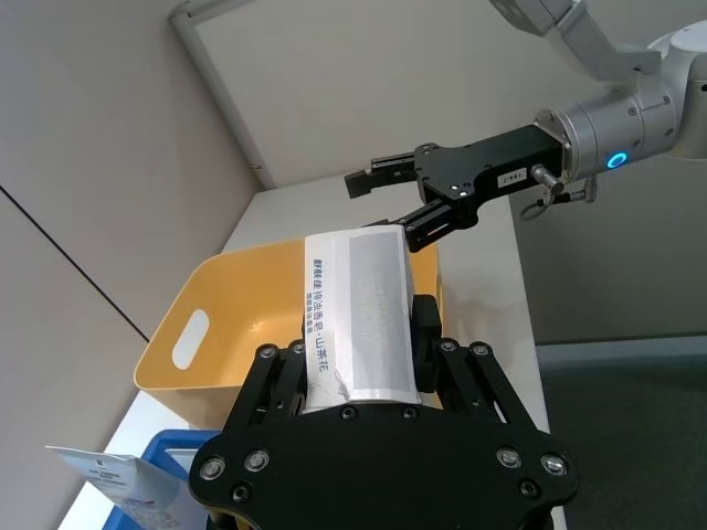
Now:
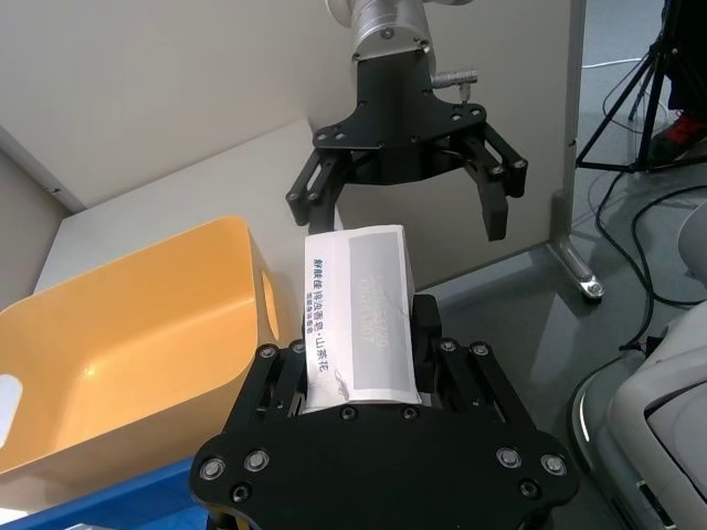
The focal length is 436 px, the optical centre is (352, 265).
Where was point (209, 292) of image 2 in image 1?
hidden
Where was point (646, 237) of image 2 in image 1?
out of view
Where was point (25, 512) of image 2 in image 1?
[187, 426]
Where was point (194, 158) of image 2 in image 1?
hidden
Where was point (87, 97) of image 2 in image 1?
[306, 93]
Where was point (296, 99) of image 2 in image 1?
[491, 122]
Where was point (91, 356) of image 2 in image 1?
[261, 314]
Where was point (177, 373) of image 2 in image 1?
hidden
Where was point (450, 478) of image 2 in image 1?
on the gripper
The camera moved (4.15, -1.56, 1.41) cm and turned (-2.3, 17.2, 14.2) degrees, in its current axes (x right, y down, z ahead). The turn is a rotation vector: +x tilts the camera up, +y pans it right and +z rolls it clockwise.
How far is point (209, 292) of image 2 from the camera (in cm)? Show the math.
Same point in image 1: hidden, so can't triangulate
Depth by eye: about 50.7 cm
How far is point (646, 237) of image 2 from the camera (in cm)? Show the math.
Same point in image 1: out of view, so can't triangulate
Depth by eye: about 131.3 cm
